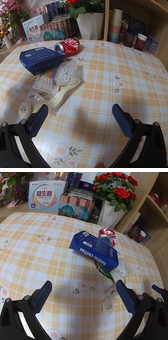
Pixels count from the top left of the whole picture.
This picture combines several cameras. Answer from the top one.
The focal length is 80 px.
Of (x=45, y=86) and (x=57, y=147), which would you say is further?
(x=45, y=86)

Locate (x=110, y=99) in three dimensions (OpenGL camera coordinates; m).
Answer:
(0.068, -0.038, -0.191)

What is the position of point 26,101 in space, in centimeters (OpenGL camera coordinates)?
(-16.7, -5.2, -18.6)

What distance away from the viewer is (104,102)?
18.7cm

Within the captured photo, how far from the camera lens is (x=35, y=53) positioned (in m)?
0.235

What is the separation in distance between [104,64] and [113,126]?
201 millimetres

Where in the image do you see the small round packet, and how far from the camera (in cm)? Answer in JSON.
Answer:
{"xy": [24, 111], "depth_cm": 15.3}

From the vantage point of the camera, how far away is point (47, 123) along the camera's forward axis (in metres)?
0.155

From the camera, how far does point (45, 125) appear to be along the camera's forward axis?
15.2 centimetres

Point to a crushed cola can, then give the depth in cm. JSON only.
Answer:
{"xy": [69, 46], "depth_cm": 30.8}

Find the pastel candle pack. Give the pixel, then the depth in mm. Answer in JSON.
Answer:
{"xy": [47, 80], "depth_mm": 198}

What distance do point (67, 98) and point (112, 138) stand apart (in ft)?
0.478

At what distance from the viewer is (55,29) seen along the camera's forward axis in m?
0.388

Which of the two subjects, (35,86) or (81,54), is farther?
(81,54)

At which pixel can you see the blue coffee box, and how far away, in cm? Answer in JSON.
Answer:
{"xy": [40, 60], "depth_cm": 19.1}

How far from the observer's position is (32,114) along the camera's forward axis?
0.242 feet

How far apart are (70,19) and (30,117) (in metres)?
0.584

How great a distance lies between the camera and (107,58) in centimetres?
29.4

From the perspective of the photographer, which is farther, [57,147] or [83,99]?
[83,99]

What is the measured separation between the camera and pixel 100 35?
1.425 feet

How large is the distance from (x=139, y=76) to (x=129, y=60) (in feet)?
0.297
